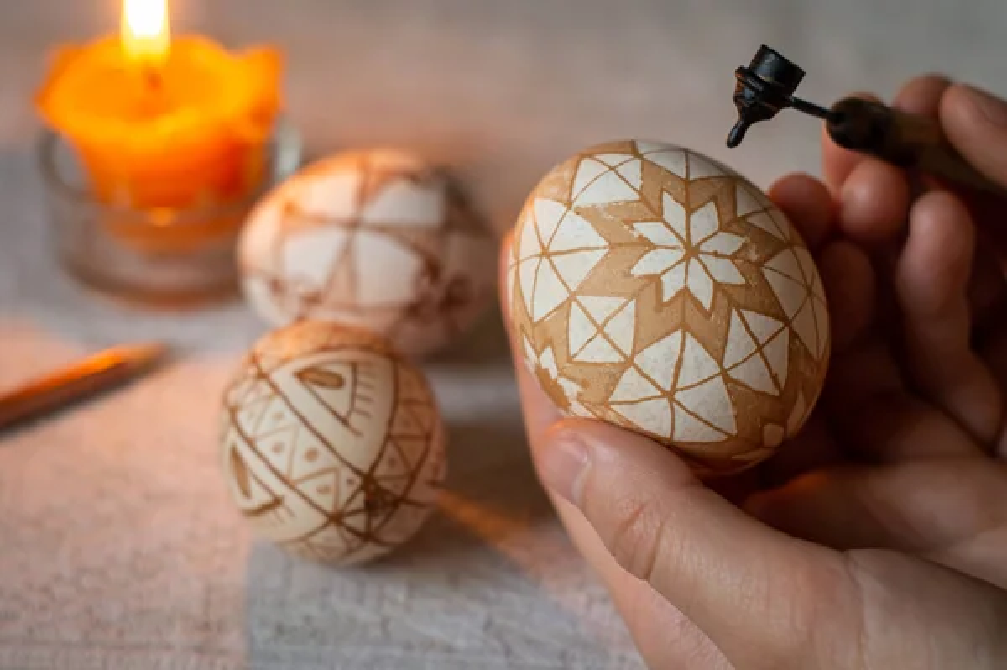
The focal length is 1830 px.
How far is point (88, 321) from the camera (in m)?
0.40
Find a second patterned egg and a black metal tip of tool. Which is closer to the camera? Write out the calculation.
Second patterned egg: at (370, 251), depth ~ 36.6 cm
Black metal tip of tool: at (762, 91), depth ~ 29.0 cm
Compare the depths: 29.0 < 36.6
Closer to the camera: black metal tip of tool
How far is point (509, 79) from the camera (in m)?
0.49
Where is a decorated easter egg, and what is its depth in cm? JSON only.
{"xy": [670, 303], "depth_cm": 29.0}
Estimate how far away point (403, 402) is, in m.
0.33
